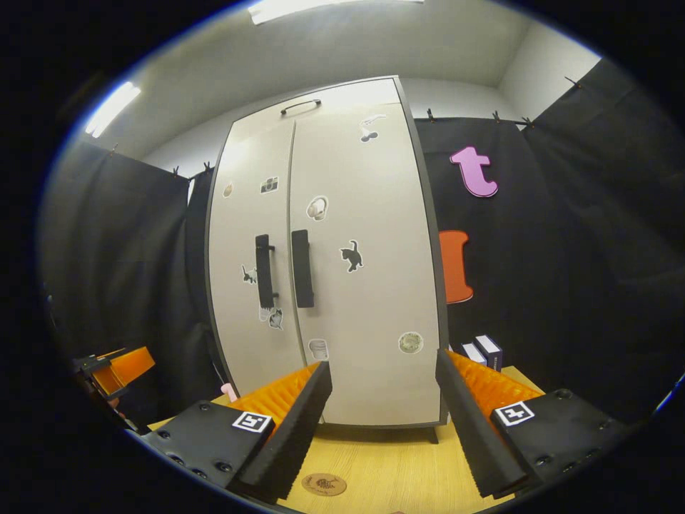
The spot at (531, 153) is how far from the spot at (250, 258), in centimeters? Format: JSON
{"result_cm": 129.1}
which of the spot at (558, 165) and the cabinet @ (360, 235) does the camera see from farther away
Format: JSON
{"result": "spot at (558, 165)"}
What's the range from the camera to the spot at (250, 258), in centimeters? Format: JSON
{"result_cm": 46.5}
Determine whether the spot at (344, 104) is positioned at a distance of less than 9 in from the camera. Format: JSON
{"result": false}
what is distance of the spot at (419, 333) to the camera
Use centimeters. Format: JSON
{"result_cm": 36.5}
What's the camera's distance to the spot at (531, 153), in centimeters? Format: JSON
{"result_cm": 72.9}
